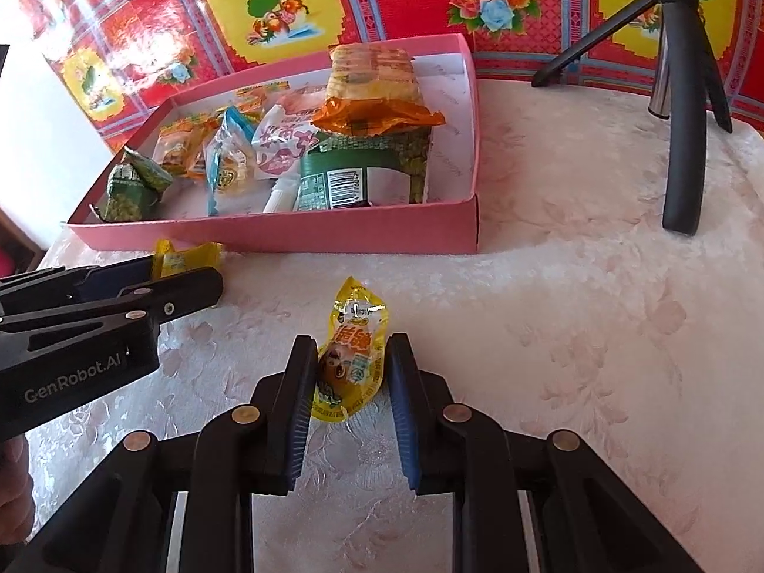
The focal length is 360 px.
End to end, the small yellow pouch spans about 0.045 m.
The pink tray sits 0.154 m from the camera.
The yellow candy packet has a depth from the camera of 0.163 m.
